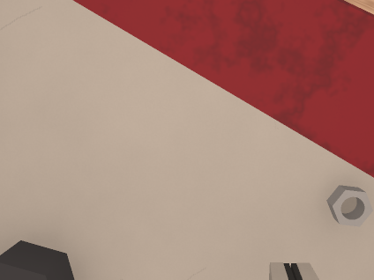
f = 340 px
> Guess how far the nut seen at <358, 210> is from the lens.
approx. 15.0 centimetres
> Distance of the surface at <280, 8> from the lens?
approx. 14.6 centimetres
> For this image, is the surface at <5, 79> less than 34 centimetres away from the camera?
yes
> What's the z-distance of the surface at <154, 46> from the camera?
approx. 15.3 centimetres
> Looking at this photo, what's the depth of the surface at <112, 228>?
approx. 16.6 centimetres
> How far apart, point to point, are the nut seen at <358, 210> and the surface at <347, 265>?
approx. 2.9 centimetres
